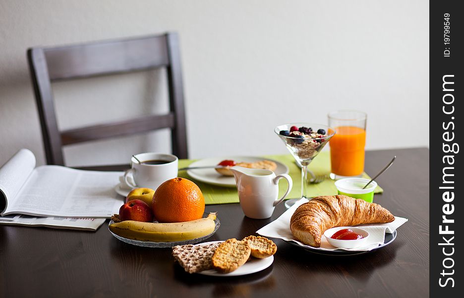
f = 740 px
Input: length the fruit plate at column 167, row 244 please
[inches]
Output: 6.8 inches
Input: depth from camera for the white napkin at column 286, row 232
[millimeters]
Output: 1255 millimeters
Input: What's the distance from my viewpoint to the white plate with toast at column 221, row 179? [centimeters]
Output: 157.7 centimeters
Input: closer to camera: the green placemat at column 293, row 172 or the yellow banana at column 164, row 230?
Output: The yellow banana
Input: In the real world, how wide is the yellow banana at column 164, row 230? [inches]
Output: 1.2 inches
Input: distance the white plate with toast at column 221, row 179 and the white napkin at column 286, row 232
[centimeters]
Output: 35.1 centimeters
